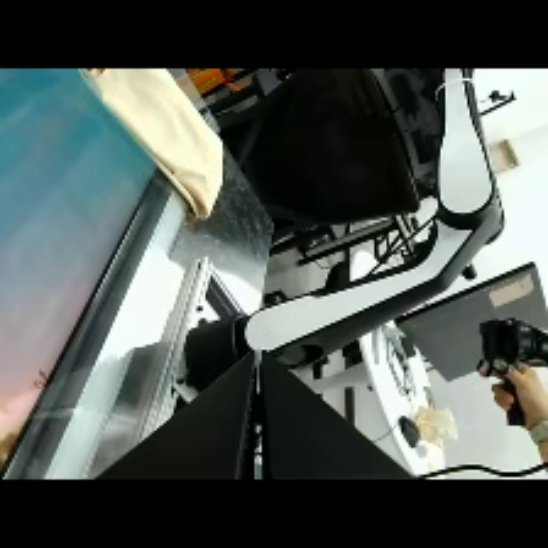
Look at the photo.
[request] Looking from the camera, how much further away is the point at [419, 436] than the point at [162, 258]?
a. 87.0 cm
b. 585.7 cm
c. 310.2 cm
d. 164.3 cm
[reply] a
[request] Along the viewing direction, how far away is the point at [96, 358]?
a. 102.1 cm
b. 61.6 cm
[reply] b
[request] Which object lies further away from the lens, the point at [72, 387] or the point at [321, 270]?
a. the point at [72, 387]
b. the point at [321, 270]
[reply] b
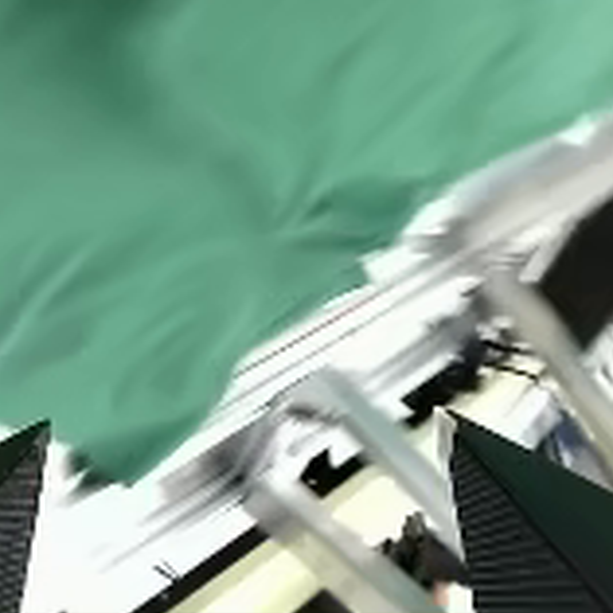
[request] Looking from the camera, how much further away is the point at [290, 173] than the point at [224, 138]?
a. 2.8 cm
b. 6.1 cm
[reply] b
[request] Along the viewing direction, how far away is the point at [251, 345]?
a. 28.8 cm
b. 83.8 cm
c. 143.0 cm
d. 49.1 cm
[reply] d
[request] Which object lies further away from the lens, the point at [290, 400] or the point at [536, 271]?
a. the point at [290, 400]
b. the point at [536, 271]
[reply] b
